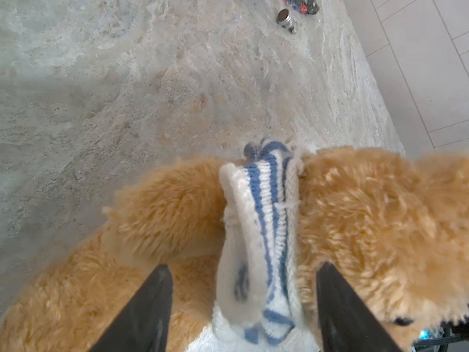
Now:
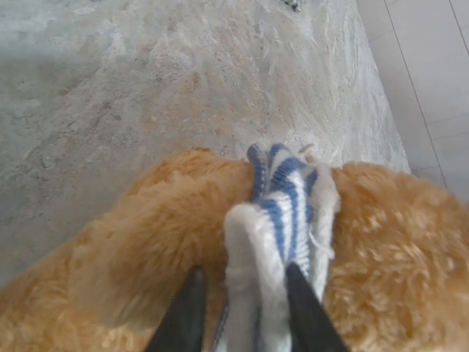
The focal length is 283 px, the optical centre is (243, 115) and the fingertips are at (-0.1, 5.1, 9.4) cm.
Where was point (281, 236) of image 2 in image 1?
[257, 188]
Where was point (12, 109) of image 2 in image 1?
[49, 131]
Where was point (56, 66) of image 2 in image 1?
[84, 93]
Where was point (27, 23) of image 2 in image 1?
[60, 59]
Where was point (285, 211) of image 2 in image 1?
[264, 173]
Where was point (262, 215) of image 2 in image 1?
[242, 171]
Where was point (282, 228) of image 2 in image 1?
[259, 183]
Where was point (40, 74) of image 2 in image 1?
[71, 101]
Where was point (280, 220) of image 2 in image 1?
[257, 177]
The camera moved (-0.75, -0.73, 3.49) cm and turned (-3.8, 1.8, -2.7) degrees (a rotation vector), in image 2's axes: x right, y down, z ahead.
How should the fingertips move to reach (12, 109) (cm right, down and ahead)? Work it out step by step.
Match in image 1: (49, 131)
Lens distortion: small
Without the rotation = (49, 131) rotated by (3.8, -1.8, 2.7) degrees = (36, 103)
Shift in x = 36 - 12 = 24 px
Pixels from centre = 36 - 243 = -207 px
Depth = (focal length * move right - pixels from centre * move ahead) / shift = (283 * (-0.75) - (-207) * 3.49) / 24 = (-212.25 - (-722.43)) / 24 = 510.18 / 24 = 21.3 cm
Right of the camera = (x - centre x) * depth / focal length = (12 - 243) * 21.3 / 283 = -17.4 cm
Down from the camera = (y - centre y) * depth / focal length = (109 - 115) * 21.3 / 283 = -0.5 cm
Offset = (right, down, depth) - fingertips = (-17.4, -0.5, 21.3) - (-0.1, 5.1, 9.4) = (-17.3, -5.6, 11.9) cm
Between the fingers? no
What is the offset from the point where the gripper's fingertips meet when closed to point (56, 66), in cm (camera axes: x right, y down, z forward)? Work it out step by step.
Match in image 1: (84, 93)
Lens distortion: small
Without the rotation = (84, 93) rotated by (3.8, -1.8, 2.7) degrees = (72, 65)
Shift in x = 72 - 56 = 16 px
Pixels from centre = 72 - 243 = -171 px
Depth = (focal length * move right - pixels from centre * move ahead) / shift = (283 * (-0.75) - (-171) * 3.49) / 16 = (-212.25 - (-596.79)) / 16 = 384.54 / 16 = 24.0 cm
Right of the camera: about -15.8 cm
Down from the camera: about -4.0 cm
Offset = (right, down, depth) - fingertips = (-15.8, -4.0, 24.0) - (-0.1, 5.1, 9.4) = (-15.7, -9.1, 14.6) cm
Between the fingers? no
